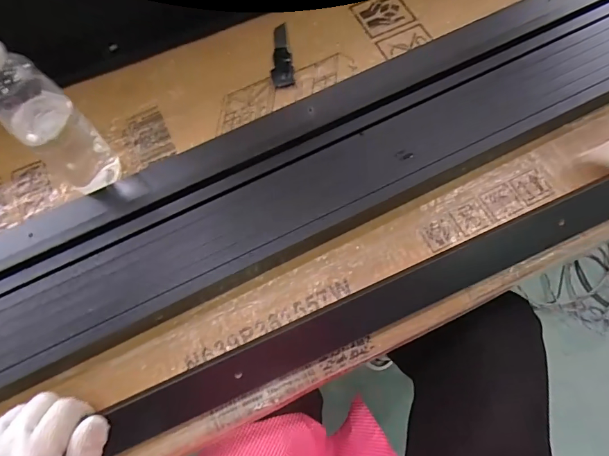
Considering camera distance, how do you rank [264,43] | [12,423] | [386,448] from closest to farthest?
[12,423] < [386,448] < [264,43]

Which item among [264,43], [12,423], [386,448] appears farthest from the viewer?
[264,43]

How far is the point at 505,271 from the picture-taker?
372 millimetres

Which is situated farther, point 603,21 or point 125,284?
point 603,21

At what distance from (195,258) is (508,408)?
35.3 cm

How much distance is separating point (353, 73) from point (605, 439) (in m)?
1.11

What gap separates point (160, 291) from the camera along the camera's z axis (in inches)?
13.72

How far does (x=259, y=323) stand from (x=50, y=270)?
19.4 cm

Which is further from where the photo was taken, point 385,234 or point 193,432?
point 385,234

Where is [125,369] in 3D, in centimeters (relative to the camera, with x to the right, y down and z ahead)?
(-16.1, 12.8, 35.6)

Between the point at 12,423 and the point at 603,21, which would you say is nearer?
the point at 12,423

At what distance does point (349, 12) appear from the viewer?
1.603ft

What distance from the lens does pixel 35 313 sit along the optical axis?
345 millimetres

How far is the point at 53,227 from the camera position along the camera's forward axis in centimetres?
40.0

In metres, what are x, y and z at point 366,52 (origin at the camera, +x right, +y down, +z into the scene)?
(0.074, -0.209, 0.470)

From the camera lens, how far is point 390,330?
0.36 m

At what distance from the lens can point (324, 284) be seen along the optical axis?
37.7 centimetres

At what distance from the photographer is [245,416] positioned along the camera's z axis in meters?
0.34

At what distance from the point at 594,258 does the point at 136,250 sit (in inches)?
49.93

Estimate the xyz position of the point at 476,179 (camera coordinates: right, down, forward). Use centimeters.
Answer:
(17.6, -5.0, 40.5)

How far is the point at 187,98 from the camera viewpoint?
18.44 inches

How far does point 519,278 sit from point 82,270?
15.78 inches

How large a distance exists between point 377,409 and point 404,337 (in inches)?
31.91
